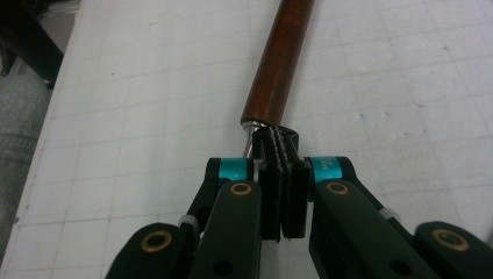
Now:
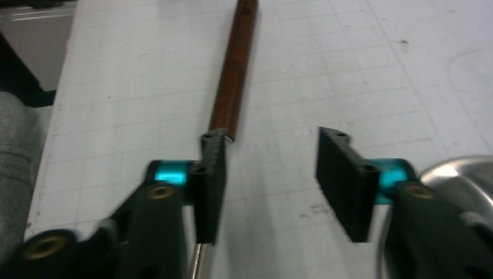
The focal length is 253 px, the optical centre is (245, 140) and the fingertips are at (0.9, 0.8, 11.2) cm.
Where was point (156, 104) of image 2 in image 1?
[164, 80]
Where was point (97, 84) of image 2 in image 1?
[101, 59]
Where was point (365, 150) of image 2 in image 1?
[445, 145]
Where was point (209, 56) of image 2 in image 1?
[231, 21]
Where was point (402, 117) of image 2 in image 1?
out of view
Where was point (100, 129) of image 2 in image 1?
[100, 111]
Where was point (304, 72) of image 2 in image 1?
[353, 37]
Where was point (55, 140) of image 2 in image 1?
[52, 123]
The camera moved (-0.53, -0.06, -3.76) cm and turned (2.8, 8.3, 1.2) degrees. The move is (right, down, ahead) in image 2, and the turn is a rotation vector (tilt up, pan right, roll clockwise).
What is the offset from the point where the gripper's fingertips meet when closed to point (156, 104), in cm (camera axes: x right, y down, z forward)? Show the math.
Same point in image 1: (164, 80)
Lens distortion: small
Without the rotation = (164, 80) rotated by (-2.8, -8.3, -1.2) degrees = (121, 92)
Parallax in x = 121 - 156 = -35 px
Pixels from centre = 121 - 245 = -124 px
Depth = (focal length × move right - pixels from centre × move ahead) / parallax = (253 × (-0.53) - (-124) × (-3.76)) / (-35) = (-134.09 - 466.24) / (-35) = -600.33 / (-35) = 17.2 cm
Right of the camera = (x - centre x) × depth / focal length = (156 - 245) × 17.2 / 253 = -6.1 cm
Down from the camera = (y - centre y) × depth / focal length = (104 - 140) × 17.2 / 253 = -2.4 cm
From the fingertips = (right, down, depth) - fingertips = (-6.1, -2.4, 17.2) - (0.9, 0.8, 11.2) = (-7.0, -3.2, 6.0) cm
Is that point where the fingertips would close? no
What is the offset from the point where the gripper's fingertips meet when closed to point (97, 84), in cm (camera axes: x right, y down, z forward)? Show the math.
Same point in image 1: (101, 59)
Lens distortion: small
Without the rotation = (101, 59) rotated by (-2.8, -8.3, -1.2) degrees = (49, 69)
Parallax in x = 49 - 97 = -48 px
Pixels from centre = 49 - 245 = -196 px
Depth = (focal length × move right - pixels from centre × move ahead) / parallax = (253 × (-0.53) - (-196) × (-3.76)) / (-48) = (-134.09 - 736.96) / (-48) = -871.05 / (-48) = 18.1 cm
Right of the camera = (x - centre x) × depth / focal length = (97 - 245) × 18.1 / 253 = -10.6 cm
Down from the camera = (y - centre y) × depth / focal length = (84 - 140) × 18.1 / 253 = -4.0 cm
From the fingertips = (right, down, depth) - fingertips = (-10.6, -4.0, 18.1) - (0.9, 0.8, 11.2) = (-11.5, -4.8, 6.9) cm
Is that point where the fingertips would close? no
